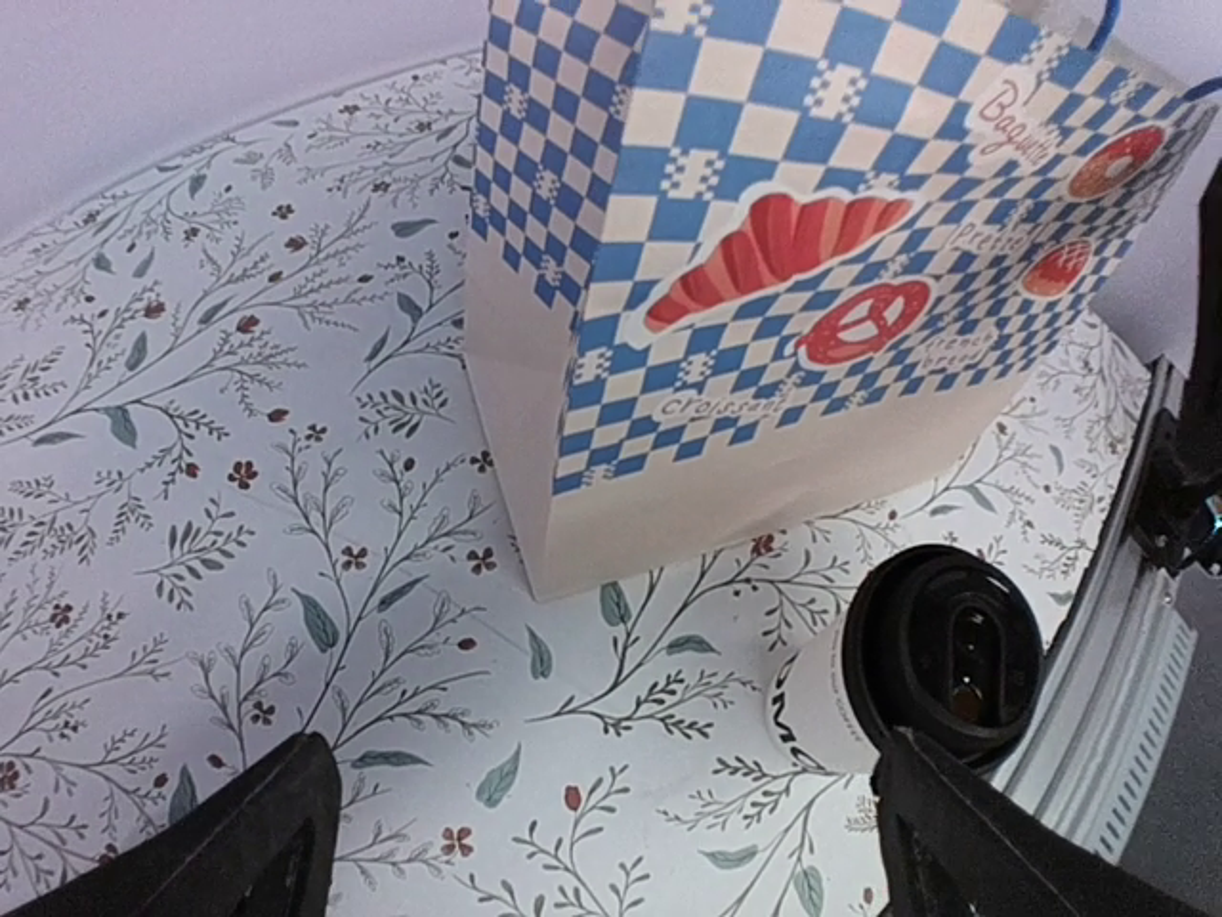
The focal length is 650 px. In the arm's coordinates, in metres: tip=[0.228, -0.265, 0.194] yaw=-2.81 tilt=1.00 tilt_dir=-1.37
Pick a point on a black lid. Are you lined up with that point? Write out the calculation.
Black lid: at (944, 648)
Going straight down, the gripper lands at: (522, 794)
Error right in the picture: about 0.128 m
Error up in the picture: about 0.037 m
Picture right, in the arm's axes = (cos(yaw), sin(yaw)) = (cos(-2.81), sin(-2.81)) = (-0.946, -0.326)
Picture up, in the arm's axes = (-sin(yaw), cos(yaw)) = (0.326, -0.946)
Move = error right * picture right + error up * picture up = 0.128 * (-0.946, -0.326) + 0.037 * (0.326, -0.946) = (-0.109, -0.077) m
Target = tip + move = (0.228, -0.265) + (-0.109, -0.077) = (0.119, -0.342) m
Length of the move = sqrt((-0.109)^2 + (-0.077)^2) = 0.133 m
Lined up (within 0.02 m)? 0.133 >= 0.02, so no
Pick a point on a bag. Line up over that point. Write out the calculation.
Bag: at (787, 237)
Going straight down, the gripper lands at: (522, 794)
Error right in the picture: about 0.043 m
Error up in the picture: about 0.115 m
Picture right, in the arm's axes = (cos(yaw), sin(yaw)) = (cos(-2.81), sin(-2.81)) = (-0.946, -0.326)
Picture up, in the arm's axes = (-sin(yaw), cos(yaw)) = (0.326, -0.946)
Move = error right * picture right + error up * picture up = 0.043 * (-0.946, -0.326) + 0.115 * (0.326, -0.946) = (-0.003, -0.123) m
Target = tip + move = (0.228, -0.265) + (-0.003, -0.123) = (0.225, -0.388) m
Length of the move = sqrt((-0.003)^2 + (-0.123)^2) = 0.123 m
Lined up to begin with (within 0.02 m)? 0.123 >= 0.02, so no
